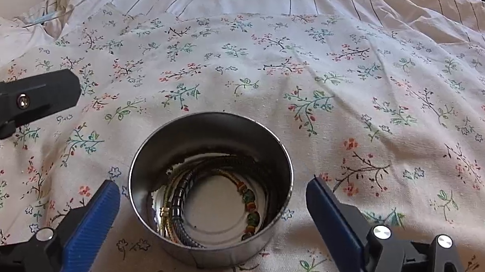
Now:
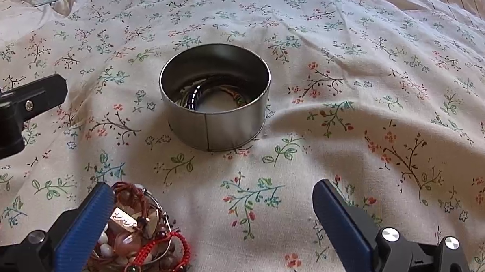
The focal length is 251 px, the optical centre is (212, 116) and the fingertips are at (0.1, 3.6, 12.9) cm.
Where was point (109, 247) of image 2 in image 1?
out of view
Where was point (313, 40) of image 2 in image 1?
[350, 100]
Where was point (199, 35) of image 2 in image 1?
[198, 82]
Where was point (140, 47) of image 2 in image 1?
[123, 95]
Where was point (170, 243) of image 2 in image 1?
out of view
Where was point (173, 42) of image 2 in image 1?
[164, 92]
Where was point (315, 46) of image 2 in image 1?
[353, 111]
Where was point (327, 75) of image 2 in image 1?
[369, 162]
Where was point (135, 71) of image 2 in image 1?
[111, 135]
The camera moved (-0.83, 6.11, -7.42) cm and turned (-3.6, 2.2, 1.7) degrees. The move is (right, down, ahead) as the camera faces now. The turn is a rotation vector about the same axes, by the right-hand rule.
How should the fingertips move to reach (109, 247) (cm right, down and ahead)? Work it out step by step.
Match in image 1: out of view, so can't triangulate
Depth by eye ≈ 13.4 cm
Right of the camera ≈ -6.6 cm
Down from the camera ≈ 8.4 cm
From the fingertips = (right, down, depth) - fingertips = (-6.6, 8.4, 13.4) - (0.1, 3.6, 12.9) = (-6.7, 4.8, 0.5) cm
Would the fingertips close on that exact spot? no
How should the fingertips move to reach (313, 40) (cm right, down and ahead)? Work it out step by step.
Match in image 1: (350, 100)
Lens distortion: too large to triangulate
Depth by eye ≈ 27.3 cm
Right of the camera ≈ 12.1 cm
Down from the camera ≈ -9.0 cm
From the fingertips = (right, down, depth) - fingertips = (12.1, -9.0, 27.3) - (0.1, 3.6, 12.9) = (12.0, -12.6, 14.4) cm
Would the fingertips close on that exact spot? no
